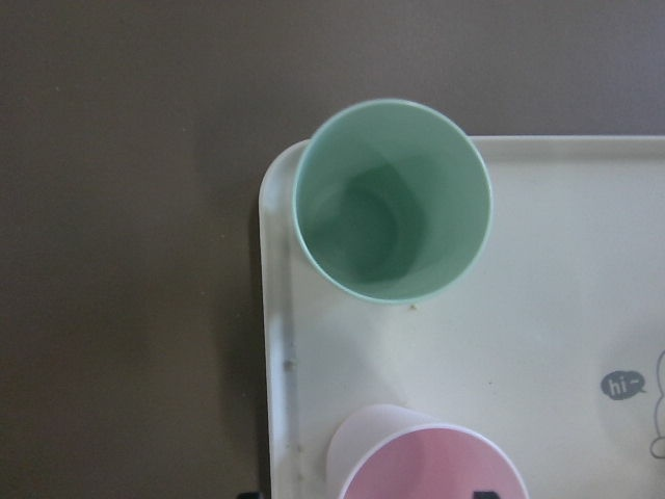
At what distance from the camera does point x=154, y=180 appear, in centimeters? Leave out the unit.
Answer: 25.0
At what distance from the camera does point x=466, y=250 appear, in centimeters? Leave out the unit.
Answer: 20.0
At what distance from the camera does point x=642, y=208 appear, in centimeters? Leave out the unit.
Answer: 28.6
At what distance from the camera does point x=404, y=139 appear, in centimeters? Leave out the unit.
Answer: 20.9
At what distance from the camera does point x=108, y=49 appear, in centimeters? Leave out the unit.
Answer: 25.3
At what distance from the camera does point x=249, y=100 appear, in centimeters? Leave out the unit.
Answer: 26.1
